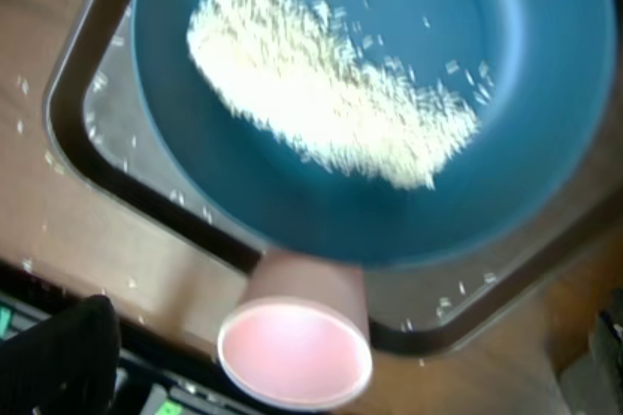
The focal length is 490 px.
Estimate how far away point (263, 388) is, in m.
0.26
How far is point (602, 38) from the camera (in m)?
0.19
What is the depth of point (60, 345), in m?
0.08
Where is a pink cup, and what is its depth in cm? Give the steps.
Position in the image: (295, 332)
Edge pixels: (228, 316), (369, 349)
Apparent size = √((369 − 228)² + (349 − 316)²) = 145 px
True size ≈ 6.9 cm
Distance = focal length × true size ÷ apparent size = 490 × 6.9 ÷ 145 = 23.3 cm
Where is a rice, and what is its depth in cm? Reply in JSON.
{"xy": [374, 127], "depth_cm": 26.3}
